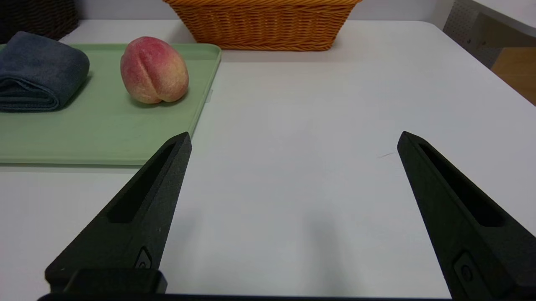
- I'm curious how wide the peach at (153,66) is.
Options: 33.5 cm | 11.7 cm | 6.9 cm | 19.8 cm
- 6.9 cm
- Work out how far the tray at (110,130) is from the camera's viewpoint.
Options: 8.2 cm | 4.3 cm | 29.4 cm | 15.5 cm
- 29.4 cm
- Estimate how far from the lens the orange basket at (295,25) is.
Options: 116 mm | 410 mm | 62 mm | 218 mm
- 410 mm
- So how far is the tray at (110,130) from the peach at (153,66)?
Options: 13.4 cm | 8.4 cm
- 8.4 cm
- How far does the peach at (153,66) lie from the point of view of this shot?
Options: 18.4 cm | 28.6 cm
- 28.6 cm
